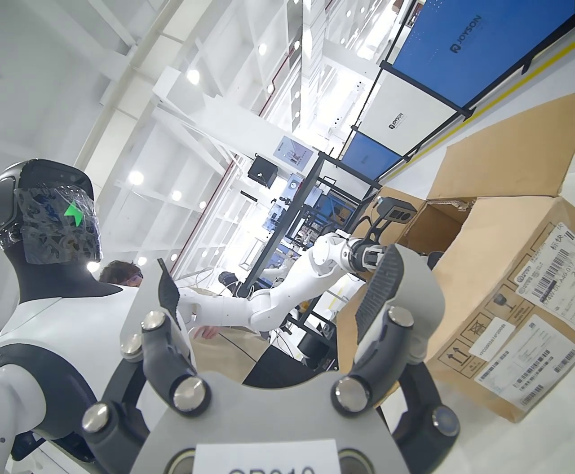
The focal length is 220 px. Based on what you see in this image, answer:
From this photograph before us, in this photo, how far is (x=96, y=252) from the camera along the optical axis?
0.415m

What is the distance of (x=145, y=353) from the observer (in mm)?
70

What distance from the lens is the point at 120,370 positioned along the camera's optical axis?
0.075m

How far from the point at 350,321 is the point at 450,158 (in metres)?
0.395

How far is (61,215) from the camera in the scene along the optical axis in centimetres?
36.2

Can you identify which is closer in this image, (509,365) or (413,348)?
(413,348)

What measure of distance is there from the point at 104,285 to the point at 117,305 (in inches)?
2.77

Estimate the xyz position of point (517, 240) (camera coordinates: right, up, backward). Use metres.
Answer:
(0.249, -0.005, -0.210)

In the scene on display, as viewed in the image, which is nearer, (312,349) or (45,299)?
(45,299)

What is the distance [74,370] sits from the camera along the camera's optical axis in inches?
10.84

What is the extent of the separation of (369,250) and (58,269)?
0.553m

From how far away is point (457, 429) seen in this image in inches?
2.30

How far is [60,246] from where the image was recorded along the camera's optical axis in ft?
1.186

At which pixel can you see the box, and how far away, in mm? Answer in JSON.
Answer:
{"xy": [493, 314], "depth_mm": 220}

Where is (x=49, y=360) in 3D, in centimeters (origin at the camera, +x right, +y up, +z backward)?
(-30.4, -16.4, -26.4)

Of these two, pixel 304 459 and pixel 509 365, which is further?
pixel 509 365

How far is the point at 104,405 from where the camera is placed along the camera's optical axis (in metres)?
0.062
